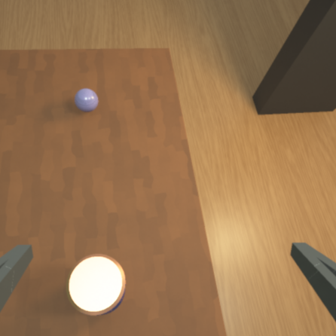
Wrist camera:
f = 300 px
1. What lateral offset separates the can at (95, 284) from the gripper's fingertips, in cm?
For the can at (95, 284): 6.9 cm left.
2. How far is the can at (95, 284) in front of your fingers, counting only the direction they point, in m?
0.200 m in the pointing direction.
